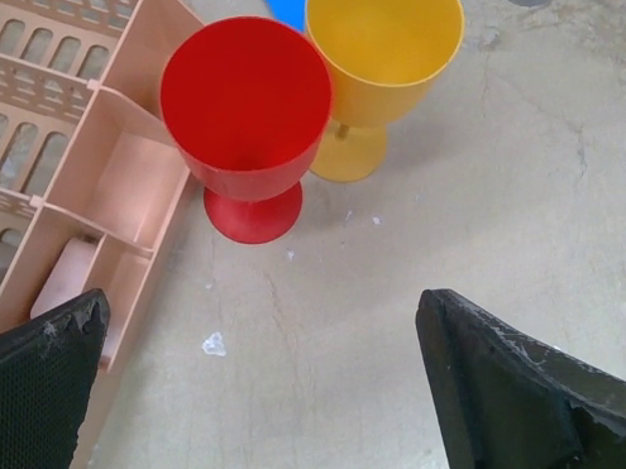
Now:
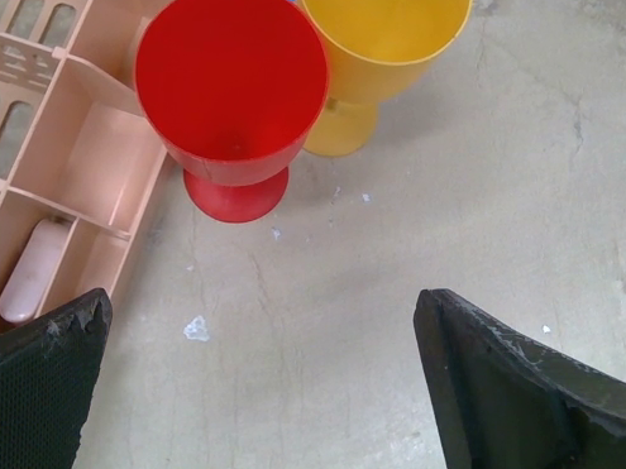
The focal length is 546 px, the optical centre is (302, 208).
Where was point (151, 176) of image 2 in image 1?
[173, 198]
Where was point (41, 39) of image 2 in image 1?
[77, 75]
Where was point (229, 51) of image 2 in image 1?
[245, 79]
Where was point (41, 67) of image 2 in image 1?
[76, 99]
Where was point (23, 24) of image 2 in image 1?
[61, 64]
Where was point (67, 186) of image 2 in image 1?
[96, 206]
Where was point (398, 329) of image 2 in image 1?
[409, 346]
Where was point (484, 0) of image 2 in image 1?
[487, 37]
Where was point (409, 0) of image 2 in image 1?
[409, 33]
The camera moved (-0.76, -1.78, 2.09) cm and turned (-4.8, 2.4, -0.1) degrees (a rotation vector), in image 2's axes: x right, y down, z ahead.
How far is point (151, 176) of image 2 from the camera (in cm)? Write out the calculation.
Same point in image 1: (173, 198)
Lens distortion: small
Corrected for the turn = (173, 198) rotated by (4.8, -2.4, 0.1) degrees = (148, 151)
Disparity in y = 151 - 176 = -25 px
Pixels from centre = 151 - 208 = -57 px
Depth = (focal length · move down - pixels from centre · move ahead) / disparity = (546 · (-1.78) - (-57) · 2.09) / (-25) = (-971.88 - (-119.13)) / (-25) = -852.75 / (-25) = 34.1 cm
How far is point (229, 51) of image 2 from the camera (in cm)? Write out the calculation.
Same point in image 1: (245, 79)
Lens distortion: small
Corrected for the turn = (245, 79) rotated by (4.8, -2.4, 0.1) degrees = (220, 29)
Disparity in y = 29 - 51 = -22 px
Pixels from centre = 29 - 208 = -179 px
Depth = (focal length · move down - pixels from centre · move ahead) / disparity = (546 · (-1.78) - (-179) · 2.09) / (-22) = (-971.88 - (-374.11)) / (-22) = -597.77 / (-22) = 27.2 cm
